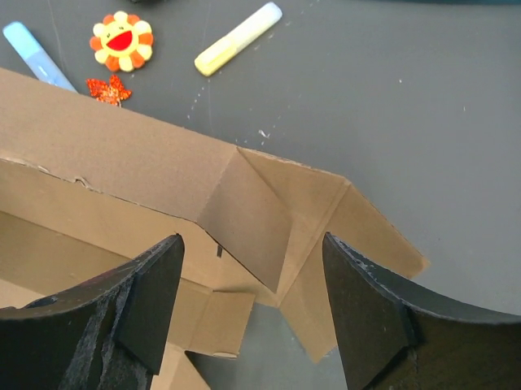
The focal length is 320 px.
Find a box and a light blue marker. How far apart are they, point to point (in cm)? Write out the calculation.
Box: at (106, 179), depth ~ 15.1 cm
Light blue marker: at (20, 38), depth ~ 33.9 cm
Offset across the image ~ 24.6 cm
Depth offset = 33.9 - 15.1 = 18.8 cm
Straight-line distance = sqrt(offset across the image**2 + depth offset**2) = sqrt(24.6**2 + 18.8**2) = 31.0 cm
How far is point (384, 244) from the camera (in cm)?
17.9
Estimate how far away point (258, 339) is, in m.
0.302
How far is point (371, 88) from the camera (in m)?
0.359
